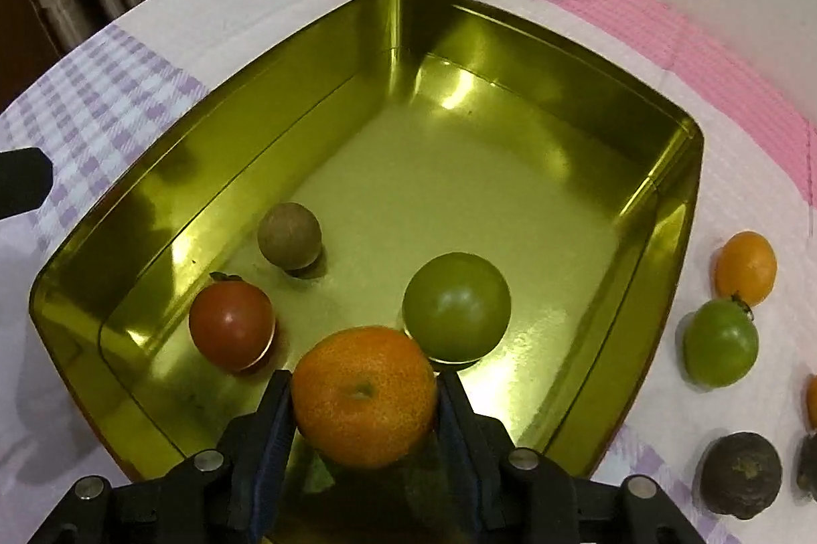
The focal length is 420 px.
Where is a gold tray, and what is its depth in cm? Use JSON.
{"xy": [431, 122], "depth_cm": 19.0}
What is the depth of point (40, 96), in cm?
24.9
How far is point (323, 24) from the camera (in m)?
0.164
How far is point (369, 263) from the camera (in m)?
0.161
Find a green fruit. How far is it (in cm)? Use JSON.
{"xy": [457, 300], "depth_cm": 12.1}
